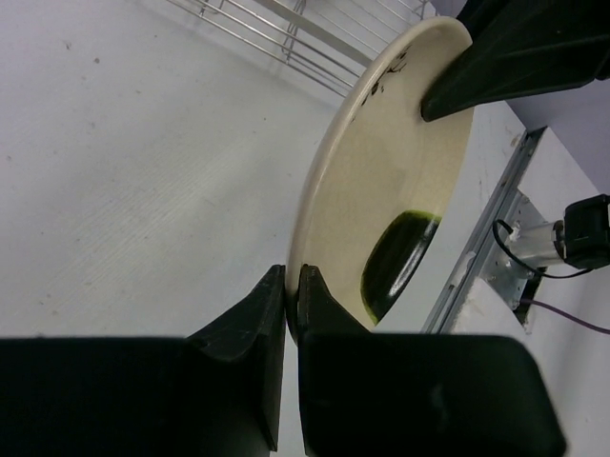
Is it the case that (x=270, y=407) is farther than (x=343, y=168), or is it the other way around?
(x=343, y=168)

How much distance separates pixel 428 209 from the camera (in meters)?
0.213

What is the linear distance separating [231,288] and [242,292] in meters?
0.013

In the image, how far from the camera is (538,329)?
59.6cm

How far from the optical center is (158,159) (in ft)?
1.243

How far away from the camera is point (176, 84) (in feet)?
1.323

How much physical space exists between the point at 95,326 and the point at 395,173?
0.291m

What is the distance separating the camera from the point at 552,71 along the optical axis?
0.545 feet

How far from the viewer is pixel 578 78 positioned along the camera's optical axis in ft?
0.545

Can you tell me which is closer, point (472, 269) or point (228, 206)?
point (228, 206)

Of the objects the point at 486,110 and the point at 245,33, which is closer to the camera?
the point at 245,33

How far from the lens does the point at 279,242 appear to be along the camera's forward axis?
42.2 cm

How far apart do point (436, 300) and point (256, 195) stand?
287 millimetres

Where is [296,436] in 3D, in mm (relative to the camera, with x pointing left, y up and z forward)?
(11, -213, 387)

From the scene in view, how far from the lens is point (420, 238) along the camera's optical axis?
0.702 feet

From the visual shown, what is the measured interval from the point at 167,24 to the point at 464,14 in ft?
1.206

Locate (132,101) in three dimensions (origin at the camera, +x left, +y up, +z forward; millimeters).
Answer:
(180, 135, 378)
